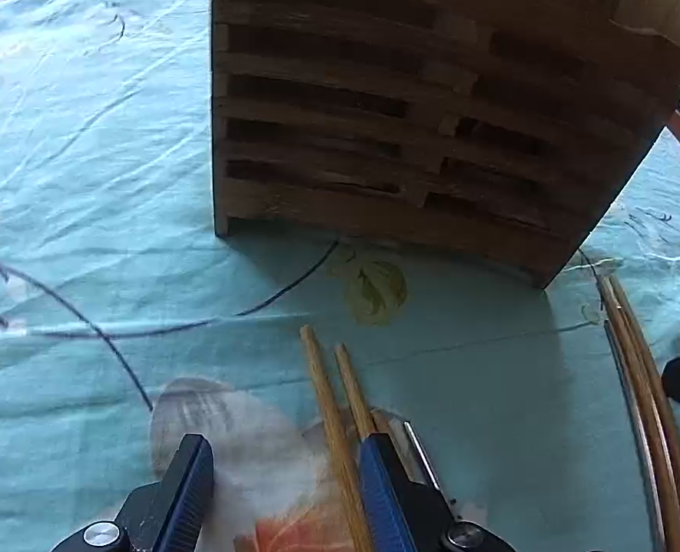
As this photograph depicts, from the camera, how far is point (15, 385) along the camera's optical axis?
0.372 ft

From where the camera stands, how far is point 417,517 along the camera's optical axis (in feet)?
0.27

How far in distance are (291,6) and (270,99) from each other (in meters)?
0.03

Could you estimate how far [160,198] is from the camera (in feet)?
0.57

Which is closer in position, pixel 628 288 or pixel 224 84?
pixel 224 84

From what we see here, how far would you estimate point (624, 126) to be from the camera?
128 mm

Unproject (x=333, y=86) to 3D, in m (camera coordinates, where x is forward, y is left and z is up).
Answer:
(0.126, 0.001, 0.053)

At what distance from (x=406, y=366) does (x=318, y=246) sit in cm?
5.5

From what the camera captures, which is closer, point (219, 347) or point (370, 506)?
point (370, 506)

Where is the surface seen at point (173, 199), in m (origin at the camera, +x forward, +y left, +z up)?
(0.174, 0.063, 0.030)

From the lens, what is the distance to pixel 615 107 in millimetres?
123

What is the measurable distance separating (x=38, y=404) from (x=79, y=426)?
15mm

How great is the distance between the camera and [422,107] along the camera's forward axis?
0.428 feet

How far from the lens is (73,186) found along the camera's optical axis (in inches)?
6.63

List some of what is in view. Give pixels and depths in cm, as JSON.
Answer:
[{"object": "slatted wooden utensil holder", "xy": [405, 77], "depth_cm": 12.3}]

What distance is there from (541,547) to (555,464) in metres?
0.03

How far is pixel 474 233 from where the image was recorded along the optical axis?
0.17 metres

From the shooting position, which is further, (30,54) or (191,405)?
(30,54)
